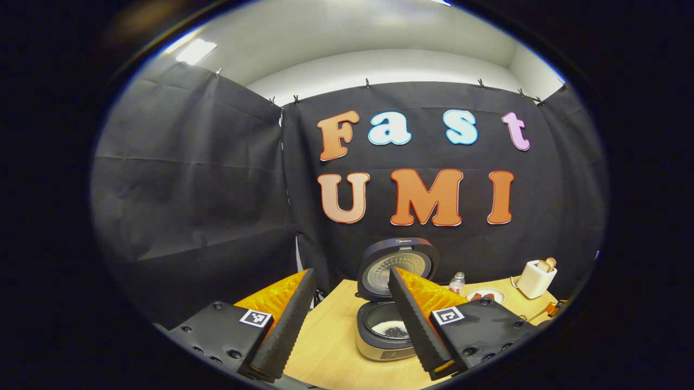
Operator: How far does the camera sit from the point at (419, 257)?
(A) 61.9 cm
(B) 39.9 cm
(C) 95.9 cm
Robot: (B) 39.9 cm
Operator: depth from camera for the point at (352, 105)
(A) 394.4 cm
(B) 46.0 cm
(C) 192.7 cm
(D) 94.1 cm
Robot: (D) 94.1 cm
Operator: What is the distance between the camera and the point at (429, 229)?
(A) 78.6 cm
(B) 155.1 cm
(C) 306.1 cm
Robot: (A) 78.6 cm
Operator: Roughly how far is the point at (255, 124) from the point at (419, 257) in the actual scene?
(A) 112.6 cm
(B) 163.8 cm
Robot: (A) 112.6 cm
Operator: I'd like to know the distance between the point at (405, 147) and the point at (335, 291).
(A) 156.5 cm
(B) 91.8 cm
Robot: (B) 91.8 cm
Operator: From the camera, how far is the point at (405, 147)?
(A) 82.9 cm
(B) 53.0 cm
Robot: (A) 82.9 cm
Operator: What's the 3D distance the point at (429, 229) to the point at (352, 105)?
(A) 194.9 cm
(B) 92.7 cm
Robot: (B) 92.7 cm
